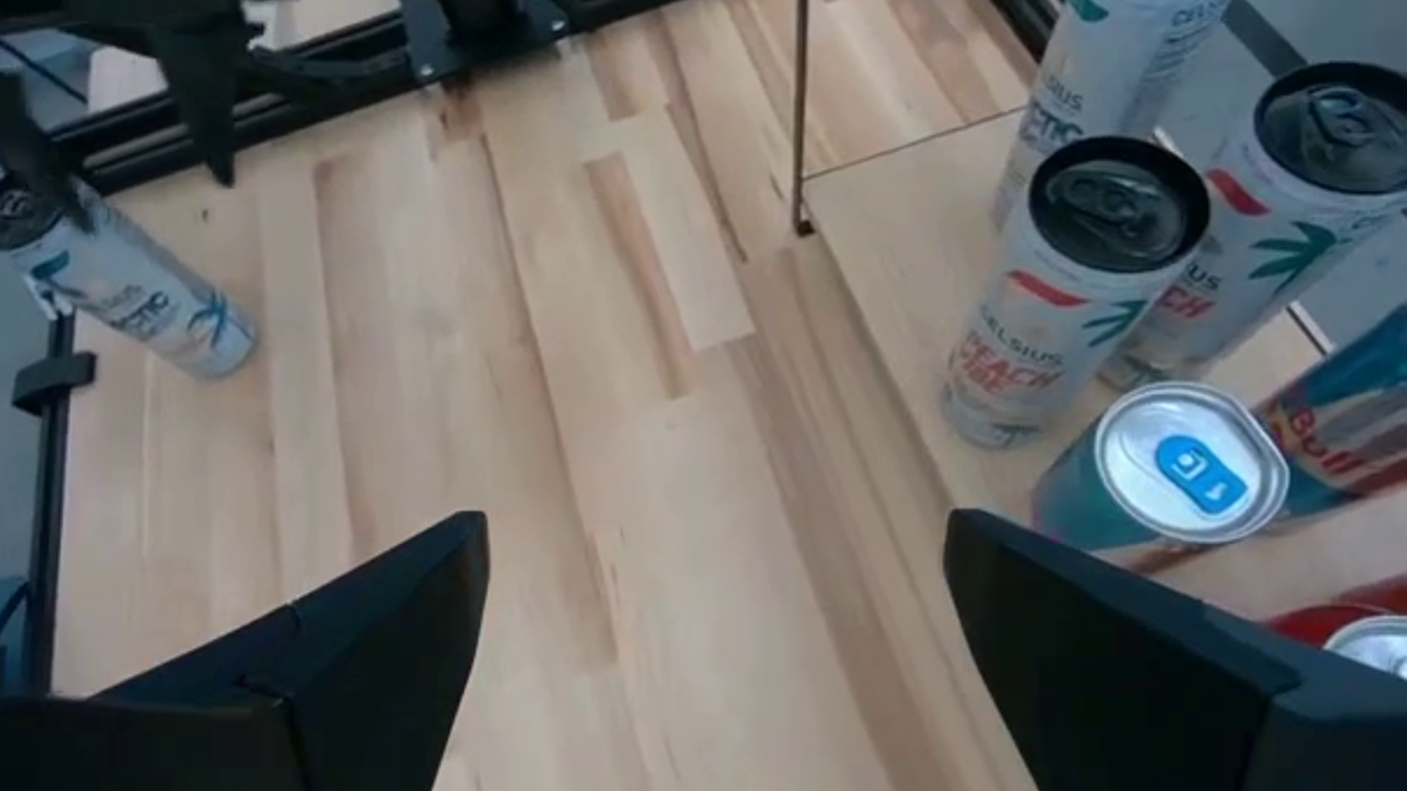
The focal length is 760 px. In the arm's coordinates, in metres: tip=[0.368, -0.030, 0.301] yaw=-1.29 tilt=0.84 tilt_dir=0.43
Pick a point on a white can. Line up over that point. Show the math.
White can: pixel (1135, 29)
Spot straight below the gripper: (776, 717)
Error right in the picture ≈ 0.158 m
Error up in the picture ≈ 0.231 m
Picture right, in the arm's axes = (cos(yaw), sin(yaw)) = (cos(-1.29), sin(-1.29)) = (0.277, -0.961)
Picture up, in the arm's axes = (-sin(yaw), cos(yaw)) = (0.961, 0.277)
Move = error right × picture right + error up × picture up = 0.158 × (0.277, -0.961) + 0.231 × (0.961, 0.277) = (0.266, -0.088) m
Goal = tip + move = (0.368, -0.030) + (0.266, -0.088) = (0.634, -0.118) m
Length of the move = √(0.266² + (-0.088)²) = 0.280 m
Lined up to begin with (within 0.02 m)? 0.280 ≥ 0.02, so no
